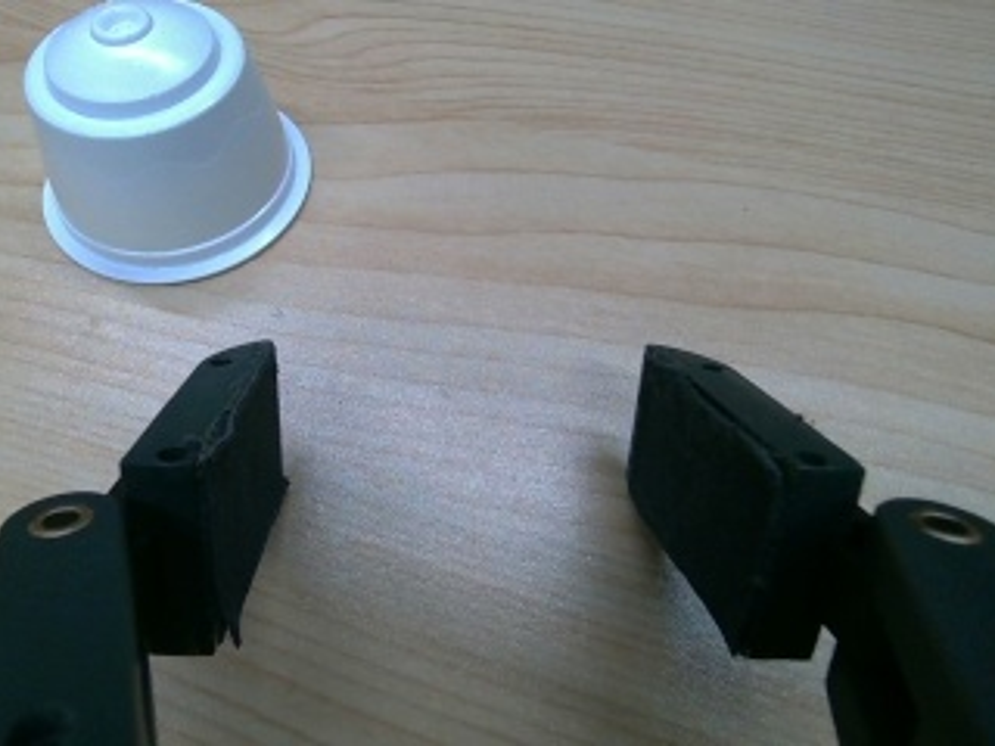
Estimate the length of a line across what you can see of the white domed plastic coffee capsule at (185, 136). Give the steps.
Real size ≈ 4.4 cm
Endpoints: (45, 158), (288, 120)
Size in the image = sqrt((288 - 45)^2 + (158 - 120)^2) = 246 px
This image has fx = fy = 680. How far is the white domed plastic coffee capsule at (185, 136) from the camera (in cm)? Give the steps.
Depth = focal length * real size / size in the image = 680 * 4.4 / 246 = 12.2 cm
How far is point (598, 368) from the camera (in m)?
0.12
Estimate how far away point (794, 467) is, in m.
0.06
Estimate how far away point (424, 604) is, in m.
0.10
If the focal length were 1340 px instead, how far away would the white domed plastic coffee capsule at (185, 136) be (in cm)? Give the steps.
Depth = focal length * real size / size in the image = 1340 * 4.4 / 246 = 24.0 cm
